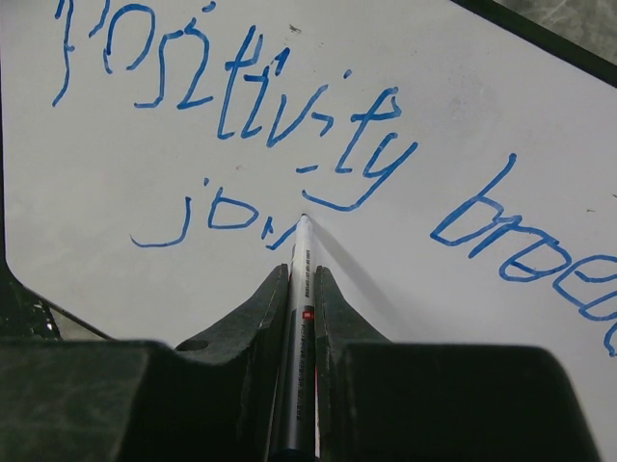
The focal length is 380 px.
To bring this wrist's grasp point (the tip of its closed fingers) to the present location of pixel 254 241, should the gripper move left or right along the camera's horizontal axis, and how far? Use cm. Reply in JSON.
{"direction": "left", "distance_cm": 2.8}

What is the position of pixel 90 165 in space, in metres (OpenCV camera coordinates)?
(-0.130, -0.037, 0.218)

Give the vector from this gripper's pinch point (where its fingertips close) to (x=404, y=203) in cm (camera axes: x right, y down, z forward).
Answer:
(4.7, -3.0, 2.9)

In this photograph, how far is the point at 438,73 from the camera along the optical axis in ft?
0.498

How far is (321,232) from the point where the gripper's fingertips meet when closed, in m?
0.051

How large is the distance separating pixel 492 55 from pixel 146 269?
0.221 m

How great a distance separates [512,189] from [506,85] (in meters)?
0.043

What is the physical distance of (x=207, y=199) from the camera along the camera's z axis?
20.7 centimetres

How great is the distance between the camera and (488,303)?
18.8 cm

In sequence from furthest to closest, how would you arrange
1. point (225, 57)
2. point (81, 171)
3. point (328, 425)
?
point (81, 171) → point (225, 57) → point (328, 425)

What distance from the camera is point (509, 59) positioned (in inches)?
5.64

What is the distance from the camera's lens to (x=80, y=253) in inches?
9.94

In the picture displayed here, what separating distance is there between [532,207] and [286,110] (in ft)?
0.382

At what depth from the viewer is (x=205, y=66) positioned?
0.175 m

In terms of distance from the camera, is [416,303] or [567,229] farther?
[416,303]

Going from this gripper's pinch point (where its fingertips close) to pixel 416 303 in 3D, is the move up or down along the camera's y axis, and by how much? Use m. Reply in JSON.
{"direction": "down", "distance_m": 0.021}

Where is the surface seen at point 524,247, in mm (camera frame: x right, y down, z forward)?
(95, 8, 172)

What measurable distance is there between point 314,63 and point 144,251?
0.155 metres

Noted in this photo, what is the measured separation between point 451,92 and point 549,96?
0.036 meters

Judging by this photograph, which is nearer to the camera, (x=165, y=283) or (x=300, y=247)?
(x=300, y=247)

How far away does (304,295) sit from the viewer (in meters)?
0.128

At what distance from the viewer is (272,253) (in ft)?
0.690

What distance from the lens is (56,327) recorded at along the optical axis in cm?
34.3

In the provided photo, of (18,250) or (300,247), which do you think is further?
(18,250)

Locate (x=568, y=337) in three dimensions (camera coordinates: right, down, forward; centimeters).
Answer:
(12.3, 5.3, 18.4)

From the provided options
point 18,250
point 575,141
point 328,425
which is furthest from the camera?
point 18,250

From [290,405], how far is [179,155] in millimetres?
151
